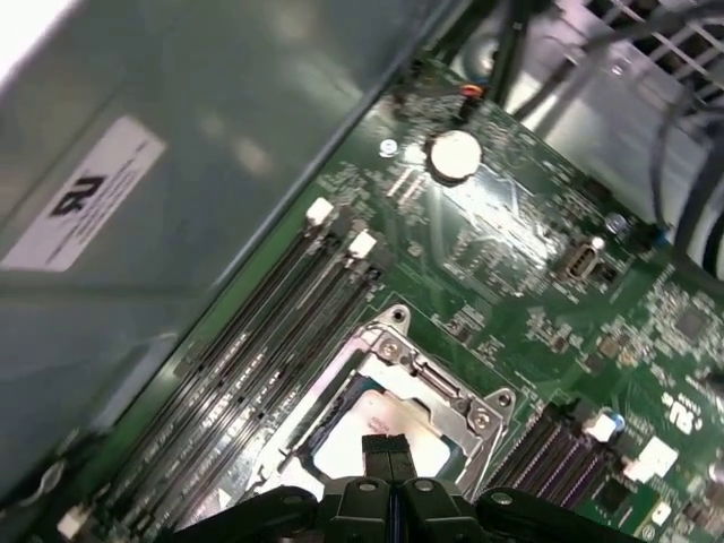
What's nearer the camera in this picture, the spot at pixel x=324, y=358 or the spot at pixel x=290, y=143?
the spot at pixel x=290, y=143
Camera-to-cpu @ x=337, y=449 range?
0.175 meters
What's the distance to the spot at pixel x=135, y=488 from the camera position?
0.178 meters
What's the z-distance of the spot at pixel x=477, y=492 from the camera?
0.180 meters
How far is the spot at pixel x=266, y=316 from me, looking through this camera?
0.182 meters
